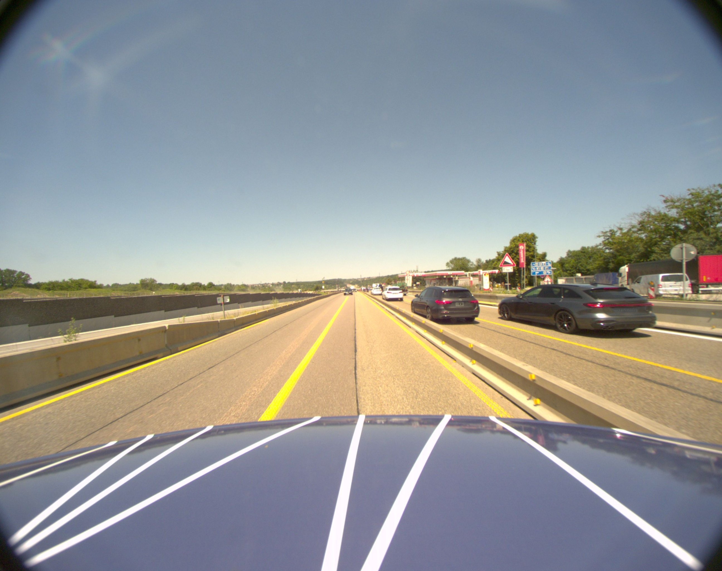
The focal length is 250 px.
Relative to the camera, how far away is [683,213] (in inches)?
1353

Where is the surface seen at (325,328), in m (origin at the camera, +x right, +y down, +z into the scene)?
(-1.51, 1.63, 10.26)

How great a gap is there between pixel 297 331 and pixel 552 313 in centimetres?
860

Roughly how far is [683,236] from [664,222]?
17.2 feet

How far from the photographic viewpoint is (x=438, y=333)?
6.00m

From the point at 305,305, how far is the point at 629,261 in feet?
187

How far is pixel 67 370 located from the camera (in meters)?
4.60

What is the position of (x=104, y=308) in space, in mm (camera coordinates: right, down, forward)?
(-38648, 3072, 37952)

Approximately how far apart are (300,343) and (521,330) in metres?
7.44

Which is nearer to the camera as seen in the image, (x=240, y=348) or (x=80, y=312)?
(x=240, y=348)

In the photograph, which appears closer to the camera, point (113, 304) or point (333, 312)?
point (333, 312)

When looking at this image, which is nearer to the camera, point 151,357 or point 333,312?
point 151,357

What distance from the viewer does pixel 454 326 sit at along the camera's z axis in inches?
381

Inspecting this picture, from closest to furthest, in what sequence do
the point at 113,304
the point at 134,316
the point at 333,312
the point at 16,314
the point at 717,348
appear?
1. the point at 717,348
2. the point at 333,312
3. the point at 16,314
4. the point at 113,304
5. the point at 134,316

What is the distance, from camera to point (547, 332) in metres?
8.20

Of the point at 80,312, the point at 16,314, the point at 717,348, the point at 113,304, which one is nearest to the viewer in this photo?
the point at 717,348

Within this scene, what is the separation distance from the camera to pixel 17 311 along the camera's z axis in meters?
28.3

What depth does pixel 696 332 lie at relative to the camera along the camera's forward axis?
21.8 ft

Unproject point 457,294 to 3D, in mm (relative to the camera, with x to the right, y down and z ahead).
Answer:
(3323, 208, 8887)

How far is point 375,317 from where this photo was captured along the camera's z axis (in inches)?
508

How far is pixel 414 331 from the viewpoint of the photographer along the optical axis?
8.37m

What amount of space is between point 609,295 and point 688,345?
2.08m

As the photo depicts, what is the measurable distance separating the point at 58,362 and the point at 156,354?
202 cm
